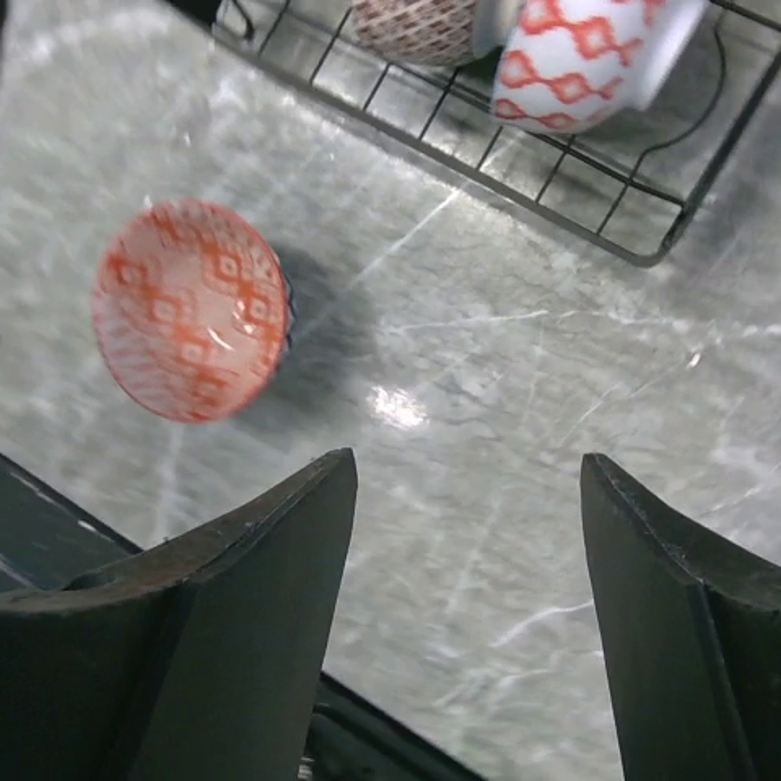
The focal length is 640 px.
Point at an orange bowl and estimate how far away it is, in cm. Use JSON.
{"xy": [191, 301], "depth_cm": 38.3}
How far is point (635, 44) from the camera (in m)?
0.242
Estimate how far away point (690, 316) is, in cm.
33.8
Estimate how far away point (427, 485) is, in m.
0.378
